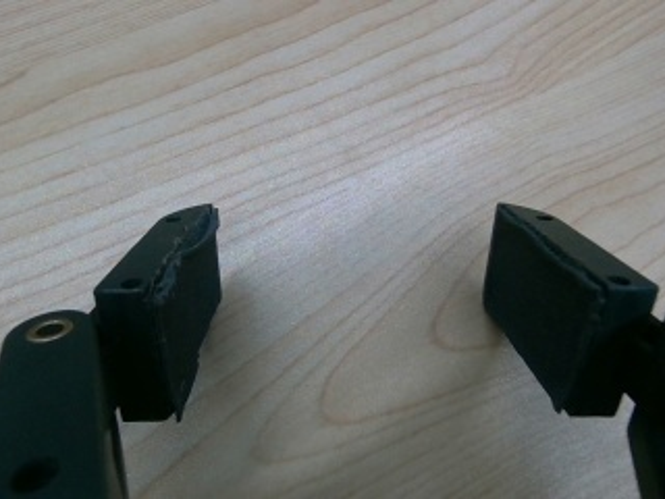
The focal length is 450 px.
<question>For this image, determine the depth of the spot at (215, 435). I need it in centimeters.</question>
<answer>9.3 cm</answer>
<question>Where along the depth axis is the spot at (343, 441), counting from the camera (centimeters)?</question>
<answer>9.3 cm</answer>
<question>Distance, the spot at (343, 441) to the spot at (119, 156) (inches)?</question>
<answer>3.7 in</answer>
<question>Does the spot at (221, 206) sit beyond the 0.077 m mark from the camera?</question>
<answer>yes</answer>
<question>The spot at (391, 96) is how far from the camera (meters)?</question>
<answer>0.134 m</answer>
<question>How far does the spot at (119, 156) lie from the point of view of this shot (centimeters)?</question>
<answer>12.2 cm</answer>
